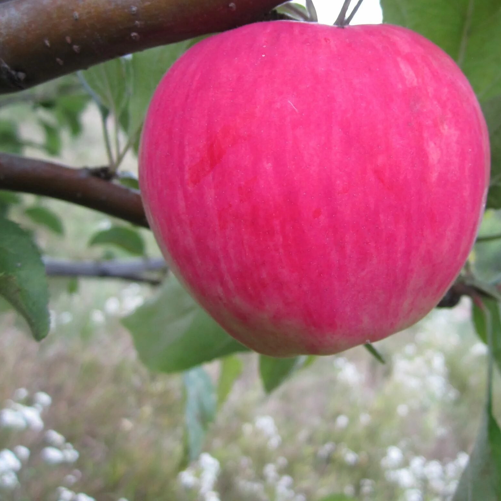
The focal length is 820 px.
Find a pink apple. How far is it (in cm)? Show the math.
Position in the image: (315, 179)
Opposite edges: (139, 177), (486, 182)
Size in the image = sqrt((486 - 139)^2 + (182 - 177)^2) = 347 px
Real size: about 6.8 cm
Depth = focal length * real size / size in the image = 820 * 6.8 / 347 = 16.1 cm
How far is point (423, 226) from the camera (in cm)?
16.3
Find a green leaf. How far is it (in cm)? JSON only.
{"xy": [478, 16], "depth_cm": 22.3}
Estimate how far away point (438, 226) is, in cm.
16.5
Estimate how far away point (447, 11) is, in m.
0.223
